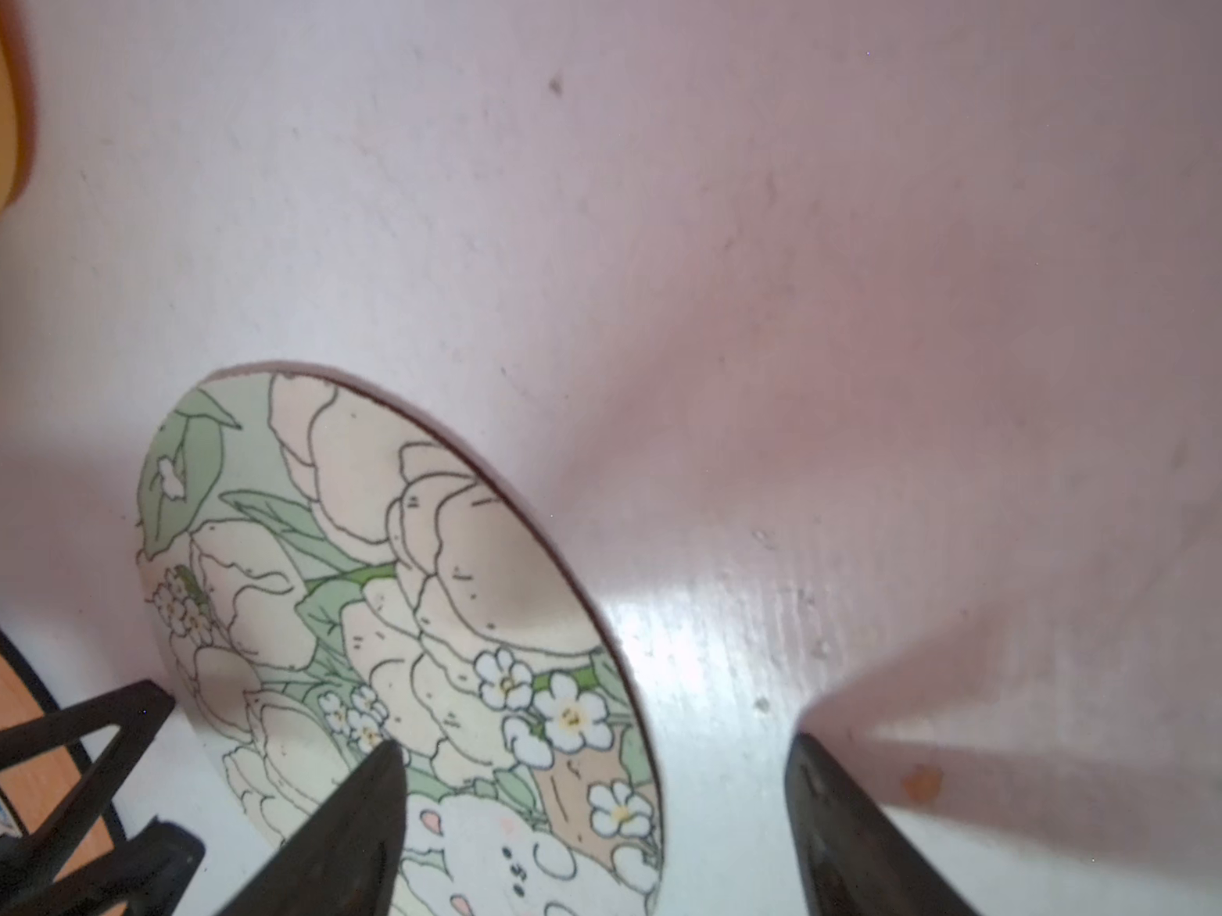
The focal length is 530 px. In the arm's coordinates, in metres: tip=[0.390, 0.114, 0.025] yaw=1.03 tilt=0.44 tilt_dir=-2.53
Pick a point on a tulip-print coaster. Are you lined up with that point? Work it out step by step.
Tulip-print coaster: pixel (367, 603)
Spot straight below the gripper: (633, 720)
Offset right in the picture ≈ -0.071 m
Offset up in the picture ≈ 0.009 m
Picture right, in the arm's axes = (cos(yaw), sin(yaw)) = (cos(1.03), sin(1.03)) = (0.515, 0.857)
Picture up, in the arm's axes = (-sin(yaw), cos(yaw)) = (-0.857, 0.515)
Move = offset right × picture right + offset up × picture up = -0.071 × (0.515, 0.857) + 0.009 × (-0.857, 0.515) = (-0.044, -0.056) m
Goal = tip + move = (0.390, 0.114) + (-0.044, -0.056) = (0.346, 0.058) m
Length of the move = √((-0.044)² + (-0.056)²) = 0.071 m
Lined up (within 0.02 m)? 0.071 ≥ 0.02, so no
